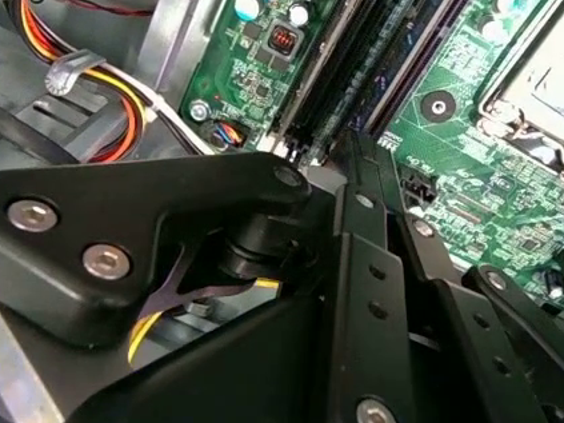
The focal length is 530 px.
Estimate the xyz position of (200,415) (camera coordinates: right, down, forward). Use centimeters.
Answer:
(-1.0, 2.5, 6.5)

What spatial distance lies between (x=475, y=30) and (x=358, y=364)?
5.28 inches

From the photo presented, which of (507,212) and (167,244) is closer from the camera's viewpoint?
(167,244)

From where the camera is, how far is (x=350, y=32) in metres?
0.16

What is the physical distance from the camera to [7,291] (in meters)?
0.07

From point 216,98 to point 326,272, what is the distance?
112 mm

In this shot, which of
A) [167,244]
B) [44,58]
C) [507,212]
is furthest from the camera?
[507,212]

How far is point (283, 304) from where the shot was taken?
91 mm

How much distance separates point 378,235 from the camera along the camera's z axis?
113mm

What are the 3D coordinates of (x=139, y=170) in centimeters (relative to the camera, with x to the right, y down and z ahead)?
(-2.6, -0.8, 9.9)

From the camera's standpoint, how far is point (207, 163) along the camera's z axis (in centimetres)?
10.9

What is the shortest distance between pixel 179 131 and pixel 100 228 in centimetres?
11.1

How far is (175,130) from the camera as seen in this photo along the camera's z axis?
0.620ft

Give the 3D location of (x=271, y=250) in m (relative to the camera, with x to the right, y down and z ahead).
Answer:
(-0.002, 0.008, 0.115)

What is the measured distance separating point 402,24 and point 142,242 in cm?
12.0

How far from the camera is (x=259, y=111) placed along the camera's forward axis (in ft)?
0.63

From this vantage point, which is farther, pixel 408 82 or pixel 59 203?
pixel 408 82

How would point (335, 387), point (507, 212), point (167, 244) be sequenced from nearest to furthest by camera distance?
point (335, 387), point (167, 244), point (507, 212)

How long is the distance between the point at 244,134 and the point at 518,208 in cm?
10.9

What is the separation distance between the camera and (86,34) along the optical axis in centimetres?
20.2

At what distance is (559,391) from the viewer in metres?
0.10

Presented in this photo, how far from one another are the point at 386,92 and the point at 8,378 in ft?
0.45
